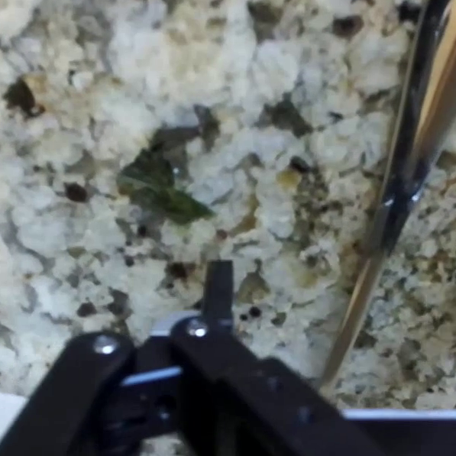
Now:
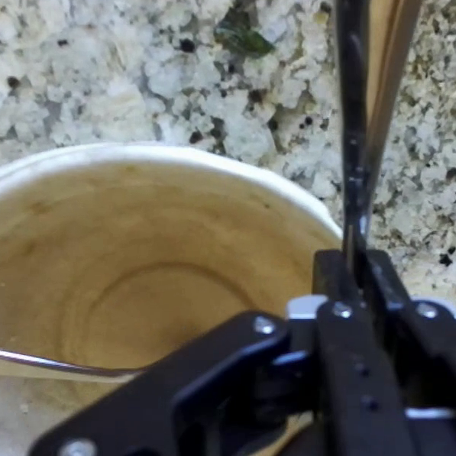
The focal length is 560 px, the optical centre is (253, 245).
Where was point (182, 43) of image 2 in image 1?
[69, 189]
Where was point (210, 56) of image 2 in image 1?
[111, 210]
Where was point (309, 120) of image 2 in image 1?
[256, 311]
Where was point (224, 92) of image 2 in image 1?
[130, 260]
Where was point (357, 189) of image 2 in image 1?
moved
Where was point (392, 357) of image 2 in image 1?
on the gripper
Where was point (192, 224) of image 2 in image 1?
hidden
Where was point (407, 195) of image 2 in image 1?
hidden
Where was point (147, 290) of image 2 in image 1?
out of view
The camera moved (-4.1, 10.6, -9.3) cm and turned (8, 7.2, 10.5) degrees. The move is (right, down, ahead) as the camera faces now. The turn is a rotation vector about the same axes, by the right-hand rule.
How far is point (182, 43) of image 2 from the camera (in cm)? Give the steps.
In image 1: (69, 189)
Lens distortion: small
Corrected for the turn = (69, 189) rotated by (-8, -7.2, -10.5) degrees = (-13, 309)
Shift in y = 309 − 43 = 266 px
Pixels from centre = 309 − 245 = 64 px
Depth = (focal length × move down − pixels from centre × move ahead) / shift = (560 × 10.6 − 64 × (-9.3)) / 266 = (5936 − (-595.2)) / 266 = 6531.2 / 266 = 24.6 cm
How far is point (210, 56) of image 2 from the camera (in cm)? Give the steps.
In image 1: (111, 210)
Lens distortion: small
Corrected for the turn = (111, 210) rotated by (-8, -7.2, -10.5) degrees = (36, 323)
Shift in y = 323 − 56 = 267 px
Pixels from centre = 323 − 245 = 78 px
Depth = (focal length × move down − pixels from centre × move ahead) / shift = (560 × 10.6 − 78 × (-9.3)) / 267 = (5936 − (-725.4)) / 267 = 6661.4 / 267 = 24.9 cm
